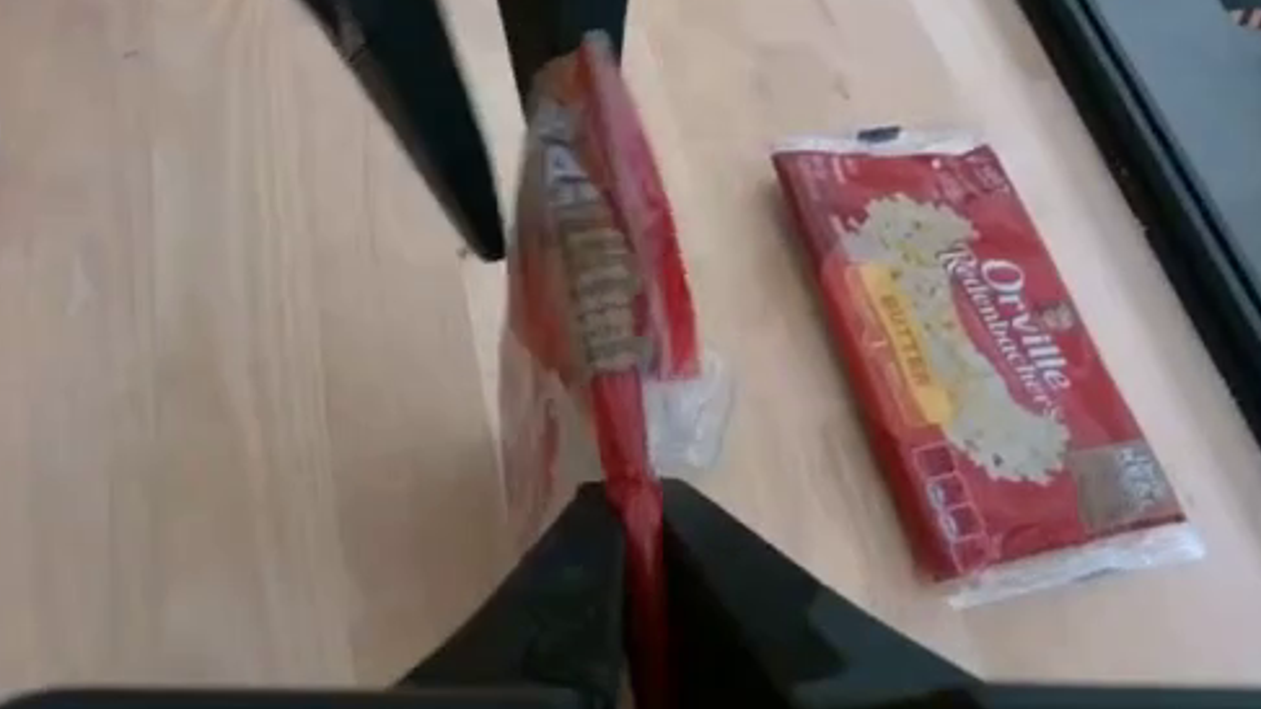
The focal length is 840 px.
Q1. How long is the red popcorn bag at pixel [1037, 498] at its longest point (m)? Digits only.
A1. 0.17

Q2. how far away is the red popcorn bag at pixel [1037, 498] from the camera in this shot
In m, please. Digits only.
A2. 0.27

